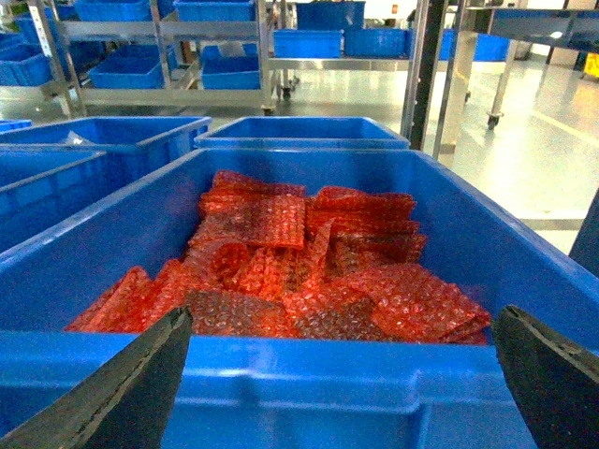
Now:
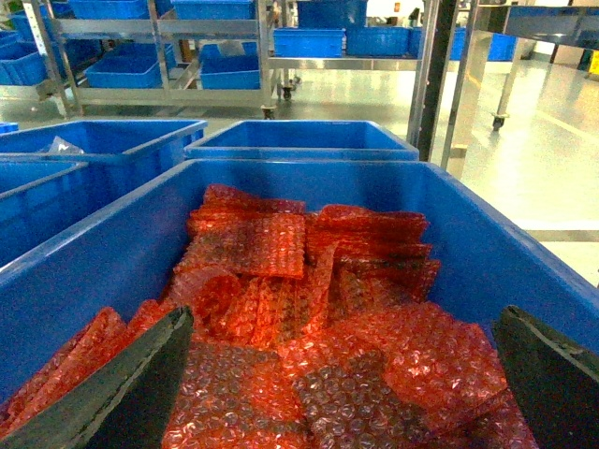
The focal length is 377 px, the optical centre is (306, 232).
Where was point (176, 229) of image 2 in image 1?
[188, 209]
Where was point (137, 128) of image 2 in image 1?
[144, 124]
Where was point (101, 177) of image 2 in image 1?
[118, 164]
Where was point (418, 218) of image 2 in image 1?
[407, 198]
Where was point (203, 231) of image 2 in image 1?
[213, 211]
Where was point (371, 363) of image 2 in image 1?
[360, 307]
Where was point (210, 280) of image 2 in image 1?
[222, 247]
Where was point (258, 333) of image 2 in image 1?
[265, 289]
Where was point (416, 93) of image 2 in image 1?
[408, 90]
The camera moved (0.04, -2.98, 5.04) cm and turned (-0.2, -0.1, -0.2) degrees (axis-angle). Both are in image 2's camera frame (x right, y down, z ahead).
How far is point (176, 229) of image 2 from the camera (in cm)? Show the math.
Match in image 1: (188, 209)
Lens distortion: small
Corrected for the turn = (188, 209) rotated by (0.2, 0.1, 0.2) degrees = (189, 207)
Shift in y = 207 - 229 = -22 px
Pixels from centre = 207 - 232 = -25 px
Depth = (focal length · move down - pixels from centre · move ahead) / shift = (377 · (-2.98) - (-25) · 5.04) / (-22) = (-1123.46 - (-126)) / (-22) = -997.46 / (-22) = 45.3 cm
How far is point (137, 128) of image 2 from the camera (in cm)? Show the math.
Match in image 1: (144, 124)
Lens distortion: small
Corrected for the turn = (144, 124) rotated by (0.2, 0.1, 0.2) degrees = (145, 122)
Shift in x = 145 - 137 = 8 px, too small to triangulate
Depth ≈ 96.4 cm
